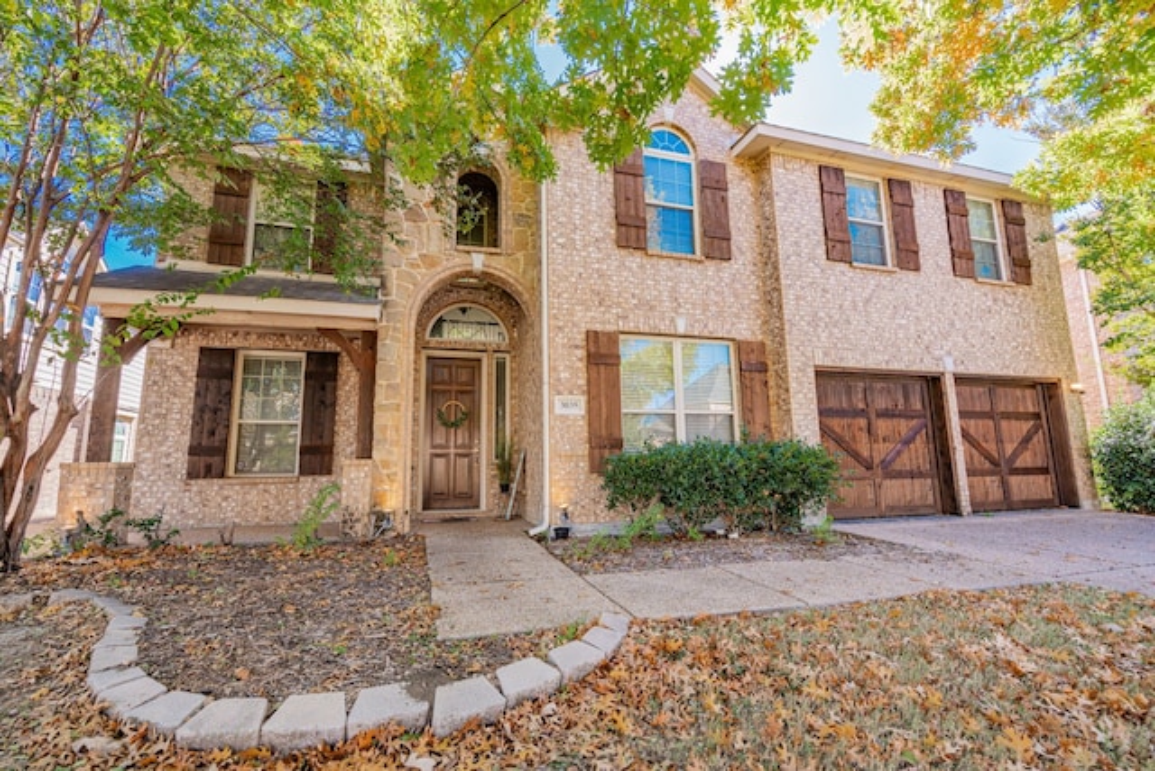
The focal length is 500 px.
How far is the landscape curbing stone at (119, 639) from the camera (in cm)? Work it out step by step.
Opposite edges: (97, 643), (137, 641)
Actual size: about 21.5 cm
Size in the image = sqrt((137 - 97)^2 + (643 - 641)^2) = 40 px
Depth = focal length * actual size / size in the image = 500 * 21.5 / 40 = 268.8 cm
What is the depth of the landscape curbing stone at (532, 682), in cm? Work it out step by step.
Opposite edges: (500, 690), (560, 672)
Actual size: about 27.3 cm
Size in the image = sqrt((560 - 500)^2 + (690 - 672)^2) = 63 px
Depth = focal length * actual size / size in the image = 500 * 27.3 / 63 = 216.7 cm
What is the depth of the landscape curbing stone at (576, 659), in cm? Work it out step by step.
Opposite edges: (563, 679), (603, 652)
Actual size: about 23.5 cm
Size in the image = sqrt((603 - 563)^2 + (679 - 652)^2) = 48 px
Depth = focal length * actual size / size in the image = 500 * 23.5 / 48 = 244.8 cm
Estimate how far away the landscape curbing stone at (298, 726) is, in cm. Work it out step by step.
Opposite edges: (262, 726), (346, 719)
Actual size: about 31.6 cm
Size in the image = sqrt((346 - 262)^2 + (726 - 719)^2) = 84 px
Depth = focal length * actual size / size in the image = 500 * 31.6 / 84 = 188.1 cm
